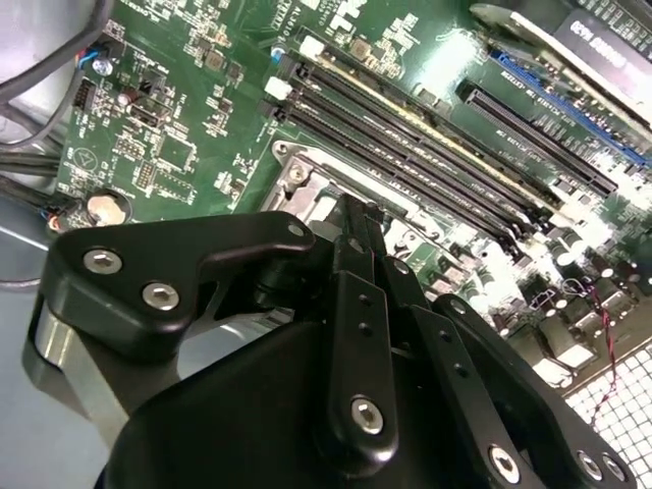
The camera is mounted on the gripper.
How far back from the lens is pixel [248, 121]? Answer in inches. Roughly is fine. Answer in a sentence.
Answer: The distance from the camera to pixel [248, 121] is 8 inches.
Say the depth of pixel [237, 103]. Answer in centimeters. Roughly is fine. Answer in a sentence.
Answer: Measured from the camera, pixel [237, 103] is 19 centimeters away.
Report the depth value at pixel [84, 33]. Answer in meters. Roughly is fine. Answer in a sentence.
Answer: Pixel [84, 33] lies at roughly 0.16 meters from the camera.
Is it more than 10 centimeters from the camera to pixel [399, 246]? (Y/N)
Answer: Y.
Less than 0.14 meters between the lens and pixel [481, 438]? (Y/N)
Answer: Y.
